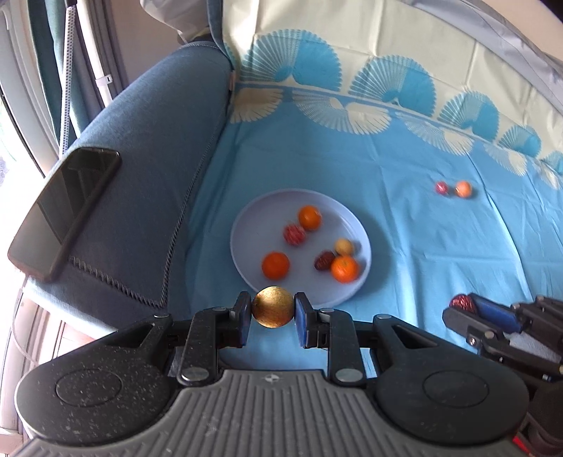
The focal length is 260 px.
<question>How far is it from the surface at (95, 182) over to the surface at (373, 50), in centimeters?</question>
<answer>69.3 centimeters</answer>
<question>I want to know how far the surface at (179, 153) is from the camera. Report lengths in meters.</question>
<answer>0.355 meters</answer>
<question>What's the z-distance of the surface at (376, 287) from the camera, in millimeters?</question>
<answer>355 millimeters</answer>
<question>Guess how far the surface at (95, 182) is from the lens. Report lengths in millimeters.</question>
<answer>223 millimeters</answer>
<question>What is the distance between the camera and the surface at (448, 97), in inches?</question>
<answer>22.8 inches</answer>
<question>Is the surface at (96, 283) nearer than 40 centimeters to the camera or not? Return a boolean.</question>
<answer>true</answer>
